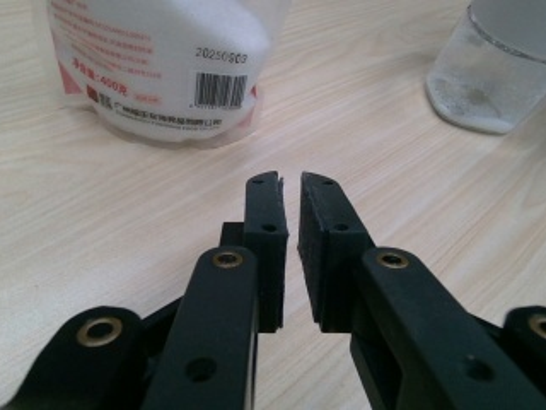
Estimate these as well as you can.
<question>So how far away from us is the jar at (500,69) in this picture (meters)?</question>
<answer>0.251 meters</answer>
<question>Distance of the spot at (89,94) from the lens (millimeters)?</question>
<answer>203 millimeters</answer>
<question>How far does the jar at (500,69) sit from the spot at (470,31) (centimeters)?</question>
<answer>3.4 centimeters</answer>
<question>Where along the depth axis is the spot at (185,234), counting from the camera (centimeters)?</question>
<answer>18.8 centimeters</answer>
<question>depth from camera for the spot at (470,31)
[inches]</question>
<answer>10.1 inches</answer>
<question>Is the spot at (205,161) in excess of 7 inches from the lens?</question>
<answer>yes</answer>
